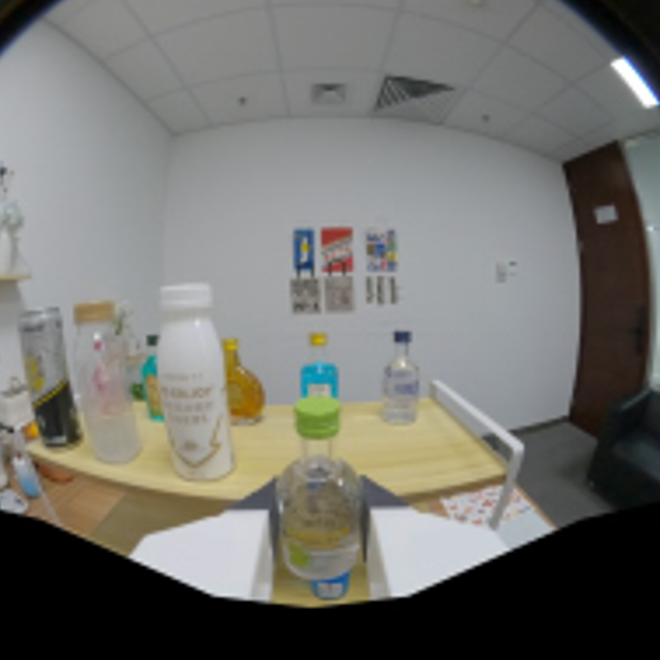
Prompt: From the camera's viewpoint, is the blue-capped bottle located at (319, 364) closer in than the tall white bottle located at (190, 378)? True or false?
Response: False

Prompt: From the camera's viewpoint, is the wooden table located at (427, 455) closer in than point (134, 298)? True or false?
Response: True

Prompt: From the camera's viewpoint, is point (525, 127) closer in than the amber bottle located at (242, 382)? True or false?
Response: False

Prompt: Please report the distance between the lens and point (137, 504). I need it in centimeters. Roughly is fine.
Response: Approx. 35 centimeters

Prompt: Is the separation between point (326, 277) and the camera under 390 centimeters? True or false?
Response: True

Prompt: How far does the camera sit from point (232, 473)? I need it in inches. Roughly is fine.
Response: Approx. 8 inches

